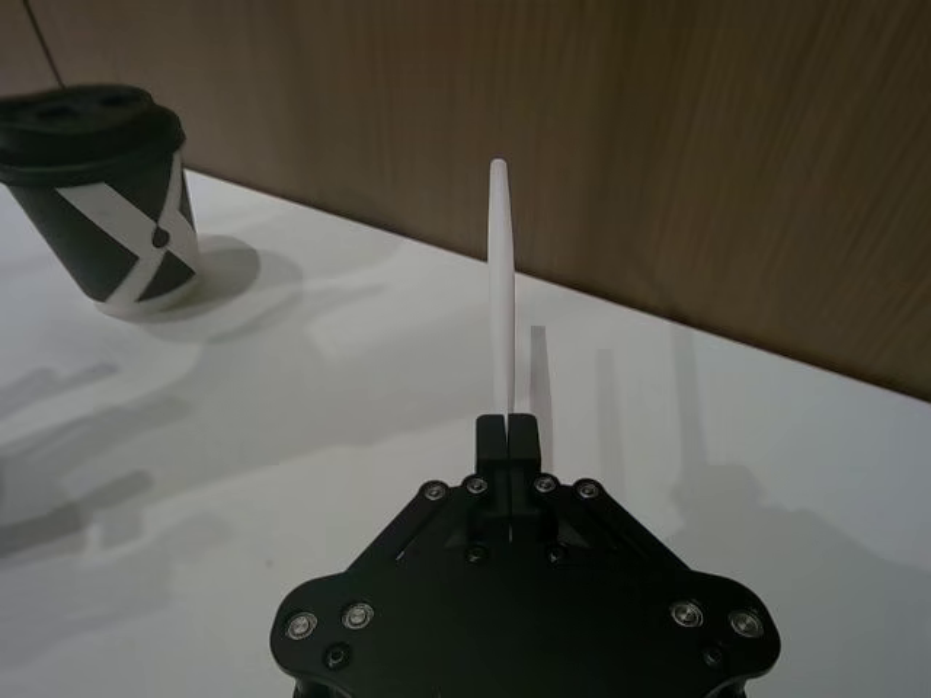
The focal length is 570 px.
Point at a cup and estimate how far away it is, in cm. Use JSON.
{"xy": [92, 167], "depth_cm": 26.0}
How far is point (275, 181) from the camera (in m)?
0.423
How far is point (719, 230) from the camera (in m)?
0.287
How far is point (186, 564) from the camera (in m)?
0.217
